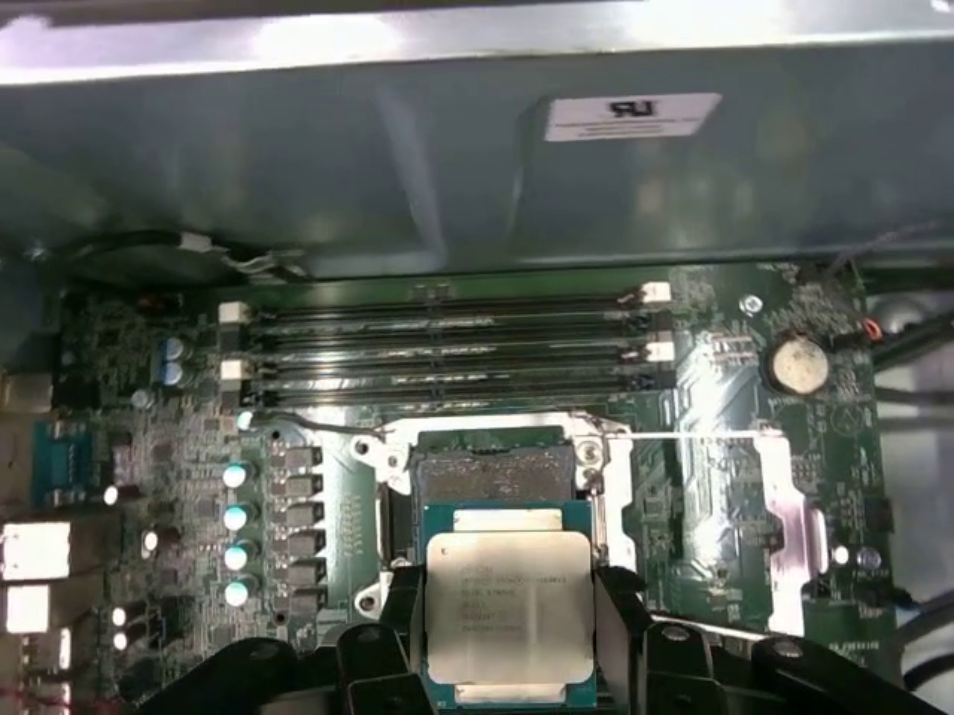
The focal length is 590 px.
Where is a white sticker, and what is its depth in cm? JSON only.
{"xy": [653, 115], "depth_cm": 11.2}
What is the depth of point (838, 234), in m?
0.20
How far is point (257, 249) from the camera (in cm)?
19.4
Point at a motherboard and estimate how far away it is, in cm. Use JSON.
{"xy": [273, 443], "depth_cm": 21.8}
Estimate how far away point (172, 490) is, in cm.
21.7
